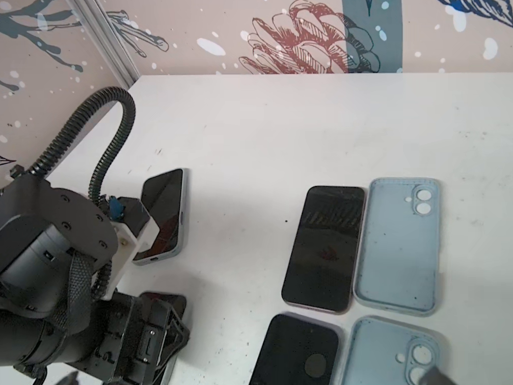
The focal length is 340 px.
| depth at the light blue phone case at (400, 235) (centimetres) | 36.8 |
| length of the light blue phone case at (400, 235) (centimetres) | 14.9 |
